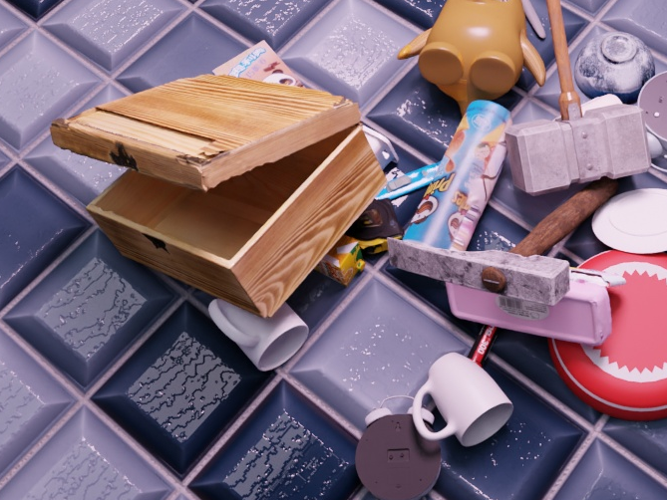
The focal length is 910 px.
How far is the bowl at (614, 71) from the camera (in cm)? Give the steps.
Opposite edges: (573, 67), (655, 67)
Real size parallel to the image plane ≈ 11.3 cm
Apparent size = 655 − 573 = 82 px
Distance from the camera = focal length × real size / apparent size = 910 × 11.3 / 82 = 125.4 cm
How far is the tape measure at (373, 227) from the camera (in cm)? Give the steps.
Opposite edges: (395, 208), (358, 246)
Real size parallel to the image plane ≈ 6.8 cm
Apparent size = √((395 − 358)² + (246 − 208)²) = 53 px
Distance from the camera = focal length × real size / apparent size = 910 × 6.8 / 53 = 116.8 cm
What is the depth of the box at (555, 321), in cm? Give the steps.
Opposite edges: (445, 285), (611, 318)
Real size parallel to the image plane ≈ 19.7 cm
Apparent size = √((611 − 445)² + (318 − 285)²) = 169 px
Distance from the camera = focal length × real size / apparent size = 910 × 19.7 / 169 = 106.1 cm
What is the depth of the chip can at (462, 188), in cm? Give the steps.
Opposite edges: (502, 106), (432, 247)
Real size parallel to the image plane ≈ 20.0 cm
Apparent size = √((502 − 432)² + (247 − 106)²) = 157 px
Distance from the camera = focal length × real size / apparent size = 910 × 20.0 / 157 = 115.9 cm
